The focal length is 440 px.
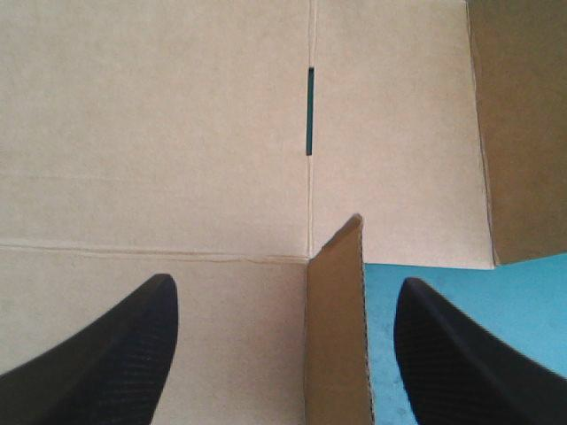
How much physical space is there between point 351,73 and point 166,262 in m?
0.16

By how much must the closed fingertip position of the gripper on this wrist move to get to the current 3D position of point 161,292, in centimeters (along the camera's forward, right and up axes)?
(-1.7, -3.0, 0.8)

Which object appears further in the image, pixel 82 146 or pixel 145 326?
pixel 82 146

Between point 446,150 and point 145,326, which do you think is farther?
point 446,150

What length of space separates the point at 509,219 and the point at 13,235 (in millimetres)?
261

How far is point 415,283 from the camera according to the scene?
0.11 metres

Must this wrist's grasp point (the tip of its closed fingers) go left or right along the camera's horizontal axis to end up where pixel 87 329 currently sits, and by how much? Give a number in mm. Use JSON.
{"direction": "left", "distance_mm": 40}

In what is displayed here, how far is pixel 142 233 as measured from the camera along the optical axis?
233 mm

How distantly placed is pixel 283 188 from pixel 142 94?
0.328ft

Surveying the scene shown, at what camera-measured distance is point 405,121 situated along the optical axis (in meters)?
0.26

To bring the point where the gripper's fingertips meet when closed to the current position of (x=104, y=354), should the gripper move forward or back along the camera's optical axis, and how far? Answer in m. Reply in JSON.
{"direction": "back", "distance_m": 0.043}

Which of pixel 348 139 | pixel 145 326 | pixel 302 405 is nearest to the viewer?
pixel 145 326

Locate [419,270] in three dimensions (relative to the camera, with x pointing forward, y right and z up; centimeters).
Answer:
(23.7, 7.4, -4.2)

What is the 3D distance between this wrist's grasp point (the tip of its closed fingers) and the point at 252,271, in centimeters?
11.0

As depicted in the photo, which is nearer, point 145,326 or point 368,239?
point 145,326

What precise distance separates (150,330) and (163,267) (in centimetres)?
13.3

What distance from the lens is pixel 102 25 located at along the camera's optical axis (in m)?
0.27

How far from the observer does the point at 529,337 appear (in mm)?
231

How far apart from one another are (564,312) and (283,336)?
0.15 meters

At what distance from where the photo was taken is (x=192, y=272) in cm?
22.9

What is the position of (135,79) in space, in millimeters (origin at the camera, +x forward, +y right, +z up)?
(259, -87, 67)

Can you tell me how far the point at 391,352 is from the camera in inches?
8.78

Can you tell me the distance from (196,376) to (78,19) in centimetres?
21.9

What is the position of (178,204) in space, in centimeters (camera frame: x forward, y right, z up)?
(23.9, -5.7, -0.7)

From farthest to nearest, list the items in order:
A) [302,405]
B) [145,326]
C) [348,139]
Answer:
[348,139] → [302,405] → [145,326]

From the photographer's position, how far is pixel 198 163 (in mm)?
247

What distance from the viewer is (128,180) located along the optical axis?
241 mm
